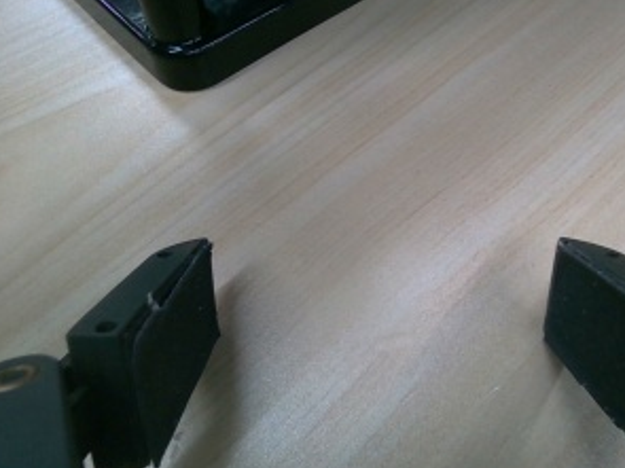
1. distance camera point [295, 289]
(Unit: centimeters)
~11.0 cm
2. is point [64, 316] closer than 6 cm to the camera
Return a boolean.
false
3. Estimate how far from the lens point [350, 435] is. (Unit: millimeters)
~93 mm
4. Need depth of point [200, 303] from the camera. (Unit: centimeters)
~8.5 cm
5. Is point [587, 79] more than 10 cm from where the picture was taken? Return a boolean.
true
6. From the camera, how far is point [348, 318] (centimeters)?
~10.6 cm
